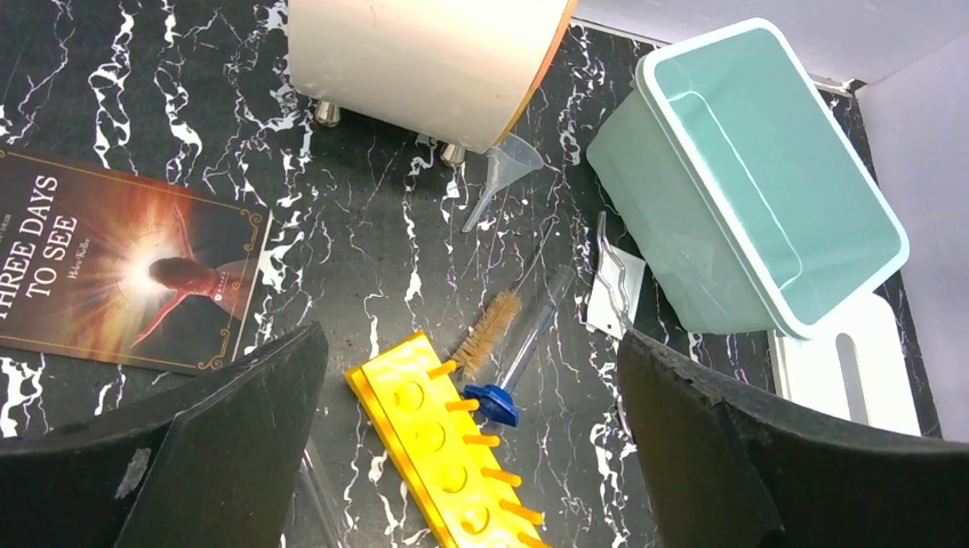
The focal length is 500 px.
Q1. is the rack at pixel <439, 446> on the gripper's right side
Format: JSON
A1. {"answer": false}

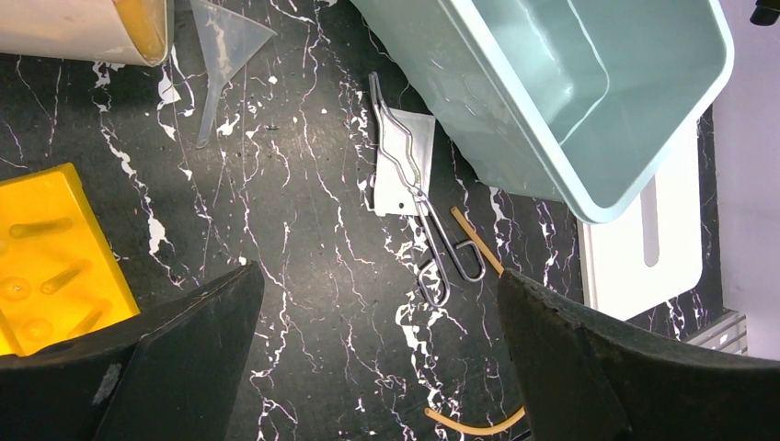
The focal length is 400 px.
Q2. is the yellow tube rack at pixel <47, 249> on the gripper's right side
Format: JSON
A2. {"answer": false}

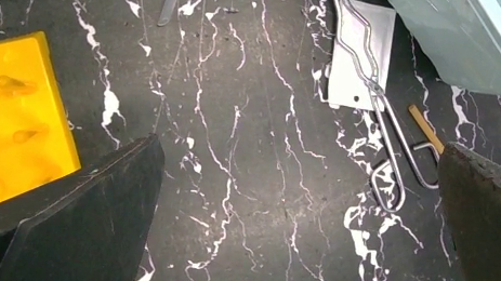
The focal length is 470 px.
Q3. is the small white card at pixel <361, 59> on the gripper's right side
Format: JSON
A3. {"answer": true}

